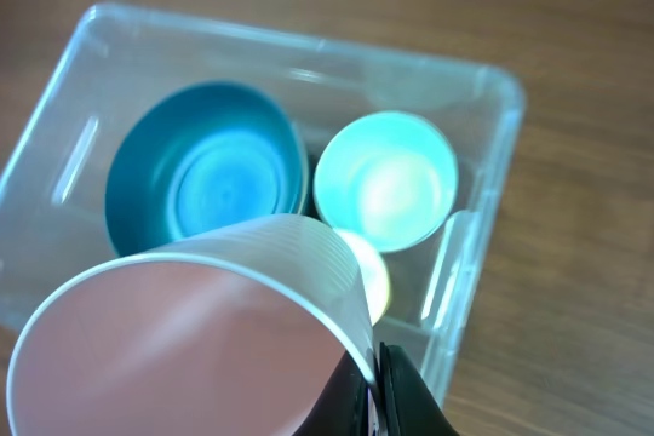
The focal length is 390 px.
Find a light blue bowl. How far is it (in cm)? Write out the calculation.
Position in the image: (210, 170)
Edge pixels: (106, 184), (295, 136)
Size in pixels = √((295 - 106)² + (184 - 136)²) = 195 px
Real size ≈ 19.4 cm
Distance from the camera = focal length × real size / size in pixels = 390 × 19.4 / 195 = 38.8 cm
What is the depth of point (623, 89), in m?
0.387
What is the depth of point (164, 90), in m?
0.461
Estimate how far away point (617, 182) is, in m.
0.367
